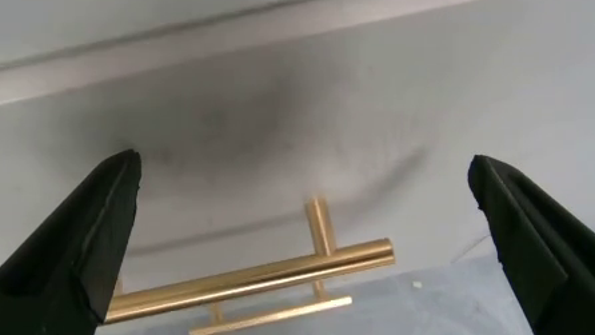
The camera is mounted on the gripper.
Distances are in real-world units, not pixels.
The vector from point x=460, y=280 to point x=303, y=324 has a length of 238 millimeters.
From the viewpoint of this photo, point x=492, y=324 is 615 millimeters away.
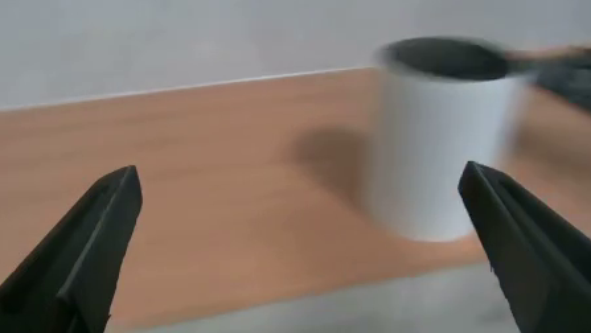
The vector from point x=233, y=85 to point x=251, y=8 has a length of 165 millimeters.
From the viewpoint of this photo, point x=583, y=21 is 1218 millimeters away.
